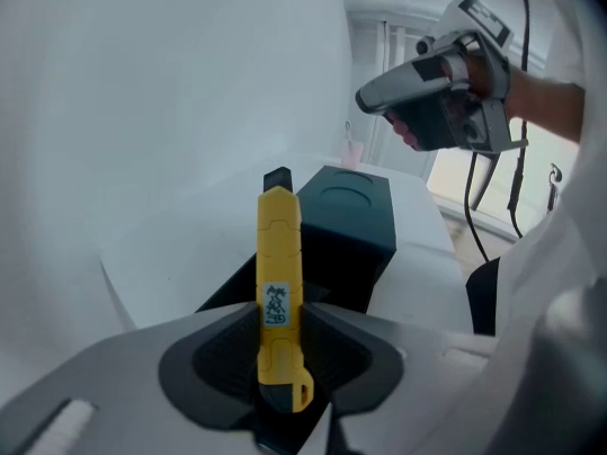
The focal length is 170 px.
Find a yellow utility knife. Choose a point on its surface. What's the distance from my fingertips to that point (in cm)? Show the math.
Where the fingertips would meet: at (294, 300), depth ~ 11.0 cm
Yellow utility knife: at (278, 251), depth ~ 10.6 cm
Ahead = object depth - fingertip depth = 10.6 - 11.0 = -0.4 cm
Right of the fingertips ~ -1.1 cm
Down from the fingertips ~ -3.5 cm
Total distance = sqrt(ahead**2 + right**2 + down**2) = sqrt((-0.4)**2 + (-1.1)**2 + (-3.5)**2) = 3.7 cm
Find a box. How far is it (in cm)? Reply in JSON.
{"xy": [347, 230], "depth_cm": 20.6}
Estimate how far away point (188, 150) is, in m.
0.360
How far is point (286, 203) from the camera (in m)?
0.111
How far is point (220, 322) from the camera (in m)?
0.075
